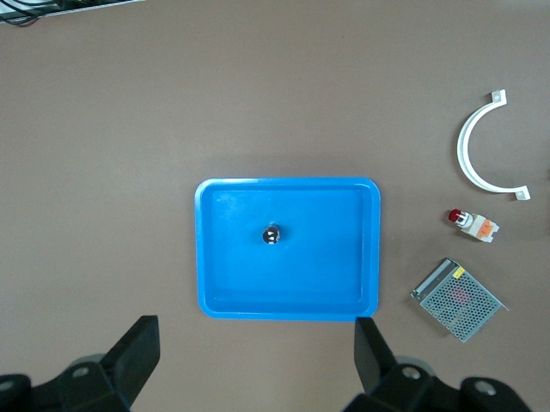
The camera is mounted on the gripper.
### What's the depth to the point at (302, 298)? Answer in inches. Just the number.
25.3

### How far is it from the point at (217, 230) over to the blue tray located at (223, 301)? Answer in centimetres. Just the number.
14.0

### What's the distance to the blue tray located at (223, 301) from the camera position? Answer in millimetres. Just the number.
646

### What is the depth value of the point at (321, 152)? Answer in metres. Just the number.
0.619

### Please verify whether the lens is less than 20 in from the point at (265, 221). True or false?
False

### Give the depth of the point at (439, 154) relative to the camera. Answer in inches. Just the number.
23.9

